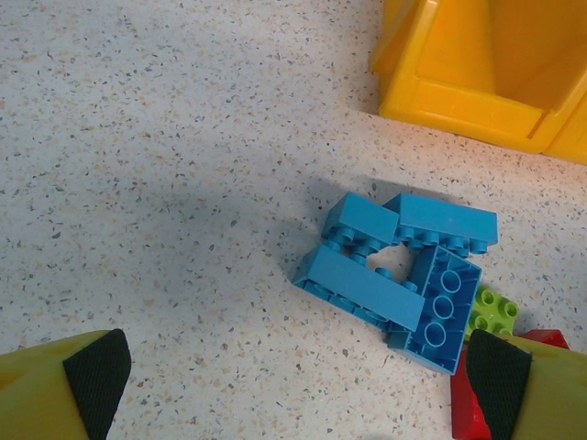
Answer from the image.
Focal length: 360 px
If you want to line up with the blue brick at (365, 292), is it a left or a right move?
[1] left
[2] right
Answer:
2
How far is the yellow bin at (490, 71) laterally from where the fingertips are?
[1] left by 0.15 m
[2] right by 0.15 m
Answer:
2
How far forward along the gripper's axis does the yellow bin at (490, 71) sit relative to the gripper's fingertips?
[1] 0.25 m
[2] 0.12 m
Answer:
1
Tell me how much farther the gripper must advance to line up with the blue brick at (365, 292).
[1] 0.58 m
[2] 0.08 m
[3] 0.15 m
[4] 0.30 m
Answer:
2
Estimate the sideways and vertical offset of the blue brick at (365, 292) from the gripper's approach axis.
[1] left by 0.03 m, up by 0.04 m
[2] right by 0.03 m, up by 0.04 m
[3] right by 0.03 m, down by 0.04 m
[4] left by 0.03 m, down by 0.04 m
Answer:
3
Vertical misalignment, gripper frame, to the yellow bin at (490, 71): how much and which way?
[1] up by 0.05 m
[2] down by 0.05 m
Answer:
1
